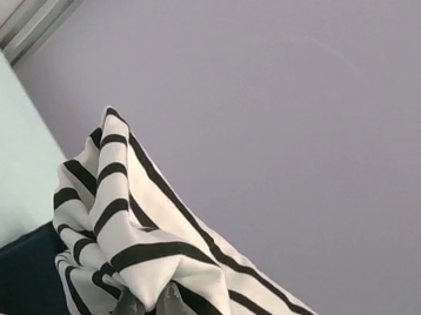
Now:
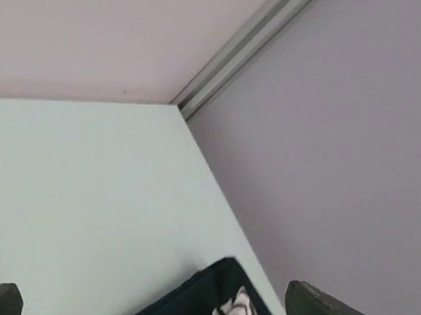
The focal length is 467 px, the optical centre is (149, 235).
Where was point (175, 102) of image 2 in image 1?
out of view
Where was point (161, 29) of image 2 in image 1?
out of view
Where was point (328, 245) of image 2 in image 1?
[195, 209]
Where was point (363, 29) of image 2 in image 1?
out of view
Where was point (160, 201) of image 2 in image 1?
out of view
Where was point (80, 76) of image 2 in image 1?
out of view
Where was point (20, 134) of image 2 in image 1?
out of view
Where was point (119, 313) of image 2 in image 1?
out of view
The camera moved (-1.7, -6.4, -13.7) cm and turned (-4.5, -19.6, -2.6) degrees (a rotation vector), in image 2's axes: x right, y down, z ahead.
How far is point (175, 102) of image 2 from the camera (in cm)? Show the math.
Same point in image 1: out of view, so can't triangulate
Depth by eye ≈ 61.6 cm
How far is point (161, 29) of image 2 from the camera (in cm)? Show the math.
Same point in image 1: out of view, so can't triangulate
Depth by eye ≈ 45.3 cm
